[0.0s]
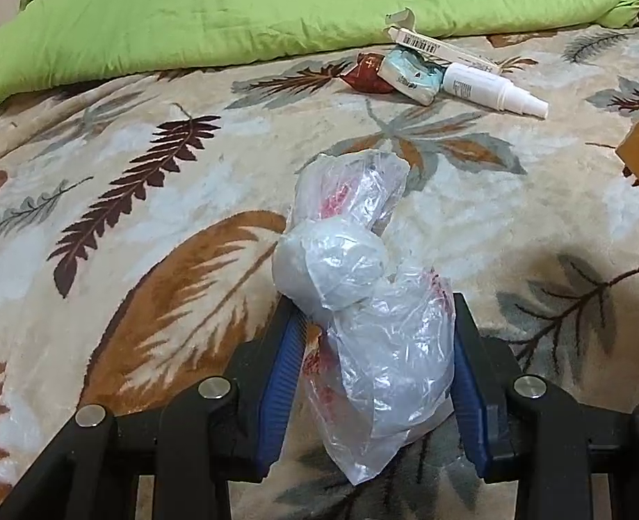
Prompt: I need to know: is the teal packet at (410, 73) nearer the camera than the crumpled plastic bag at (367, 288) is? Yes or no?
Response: no

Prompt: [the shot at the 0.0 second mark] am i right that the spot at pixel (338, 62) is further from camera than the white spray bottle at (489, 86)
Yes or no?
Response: yes

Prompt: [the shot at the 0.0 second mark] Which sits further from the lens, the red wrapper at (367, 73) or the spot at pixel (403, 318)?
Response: the red wrapper at (367, 73)

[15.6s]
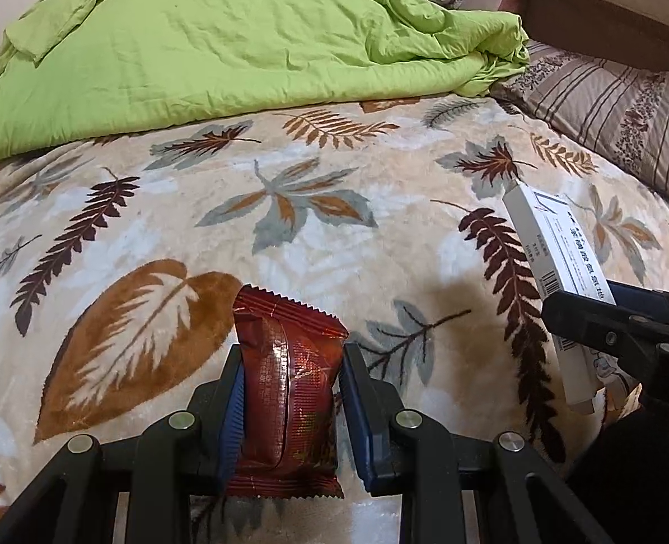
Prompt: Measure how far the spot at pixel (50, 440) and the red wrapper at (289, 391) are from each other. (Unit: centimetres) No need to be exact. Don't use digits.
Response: sixteen centimetres

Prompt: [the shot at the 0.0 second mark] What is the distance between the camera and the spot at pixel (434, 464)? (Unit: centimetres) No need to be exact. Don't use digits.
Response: fourteen centimetres

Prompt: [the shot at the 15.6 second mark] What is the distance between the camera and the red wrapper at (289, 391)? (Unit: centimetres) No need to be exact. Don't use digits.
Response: ten centimetres

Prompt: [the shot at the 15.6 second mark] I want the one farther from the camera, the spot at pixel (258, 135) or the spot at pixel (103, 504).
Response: the spot at pixel (258, 135)

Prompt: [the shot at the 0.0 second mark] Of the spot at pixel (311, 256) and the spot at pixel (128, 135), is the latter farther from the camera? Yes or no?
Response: yes

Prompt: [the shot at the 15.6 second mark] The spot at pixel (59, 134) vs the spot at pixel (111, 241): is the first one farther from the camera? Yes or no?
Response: yes

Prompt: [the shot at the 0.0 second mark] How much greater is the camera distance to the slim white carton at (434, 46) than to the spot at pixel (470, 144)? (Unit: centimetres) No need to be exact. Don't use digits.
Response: six centimetres

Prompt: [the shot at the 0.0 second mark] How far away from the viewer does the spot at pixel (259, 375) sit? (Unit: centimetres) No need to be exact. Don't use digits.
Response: nine centimetres

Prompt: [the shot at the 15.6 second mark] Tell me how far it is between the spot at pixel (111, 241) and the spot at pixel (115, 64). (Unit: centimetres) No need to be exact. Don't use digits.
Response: thirty-eight centimetres

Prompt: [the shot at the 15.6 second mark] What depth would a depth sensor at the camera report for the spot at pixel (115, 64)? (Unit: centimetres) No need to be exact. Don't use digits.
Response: forty centimetres

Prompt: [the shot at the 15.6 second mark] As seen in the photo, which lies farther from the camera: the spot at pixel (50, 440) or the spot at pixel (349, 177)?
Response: the spot at pixel (349, 177)

